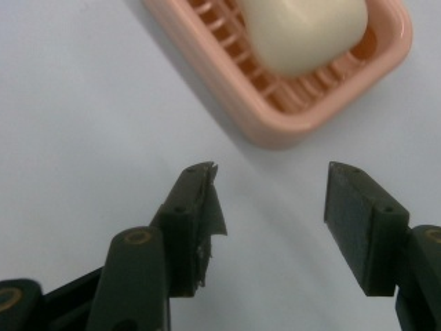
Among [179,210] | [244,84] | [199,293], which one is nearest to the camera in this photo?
[179,210]

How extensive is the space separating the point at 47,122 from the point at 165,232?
106mm

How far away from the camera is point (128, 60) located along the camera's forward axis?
0.487 ft

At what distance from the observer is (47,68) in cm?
14.7

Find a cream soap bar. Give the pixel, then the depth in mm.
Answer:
[303, 32], 107 mm

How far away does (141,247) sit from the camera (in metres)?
0.066

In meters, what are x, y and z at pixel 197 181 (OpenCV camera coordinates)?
(-0.006, 0.005, 0.088)

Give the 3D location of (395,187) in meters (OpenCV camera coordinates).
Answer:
(0.090, 0.011, 0.148)

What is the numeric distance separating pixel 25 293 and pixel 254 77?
0.116 meters

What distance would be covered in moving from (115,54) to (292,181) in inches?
4.18

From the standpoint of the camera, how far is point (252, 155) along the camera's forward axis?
14.7cm

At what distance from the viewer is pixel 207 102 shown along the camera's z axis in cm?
14.8

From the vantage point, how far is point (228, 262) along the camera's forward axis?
5.64 inches

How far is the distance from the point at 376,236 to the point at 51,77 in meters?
0.152

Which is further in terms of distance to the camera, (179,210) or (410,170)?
(410,170)

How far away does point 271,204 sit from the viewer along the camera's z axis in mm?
145

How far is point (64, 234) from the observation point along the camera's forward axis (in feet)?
0.466

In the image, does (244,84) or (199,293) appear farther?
(199,293)
